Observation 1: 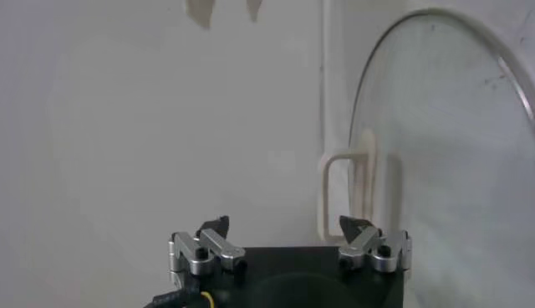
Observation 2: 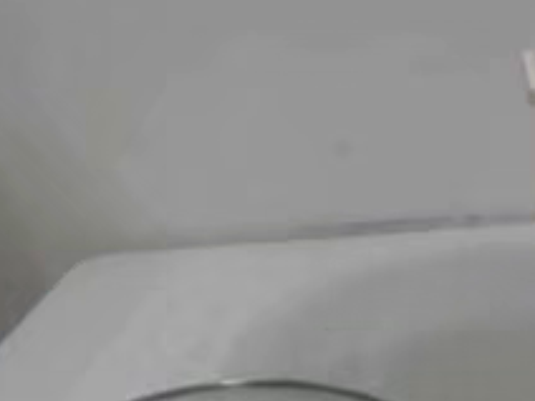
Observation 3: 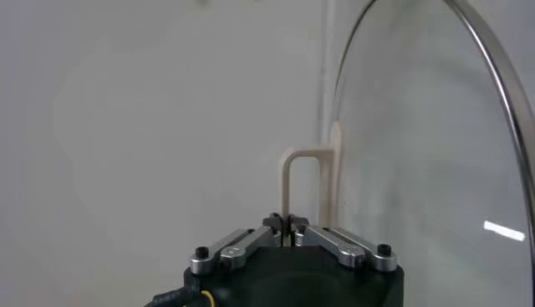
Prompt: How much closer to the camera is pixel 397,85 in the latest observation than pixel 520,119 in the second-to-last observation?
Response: 42.4 cm.

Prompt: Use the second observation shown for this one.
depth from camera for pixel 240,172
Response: 70.7 cm.

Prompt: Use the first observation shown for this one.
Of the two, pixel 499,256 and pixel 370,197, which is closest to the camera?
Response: Pixel 499,256.

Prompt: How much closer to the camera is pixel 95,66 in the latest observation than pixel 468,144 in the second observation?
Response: 13.0 cm.

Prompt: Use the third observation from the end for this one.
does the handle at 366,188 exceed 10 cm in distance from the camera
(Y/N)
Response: Y.

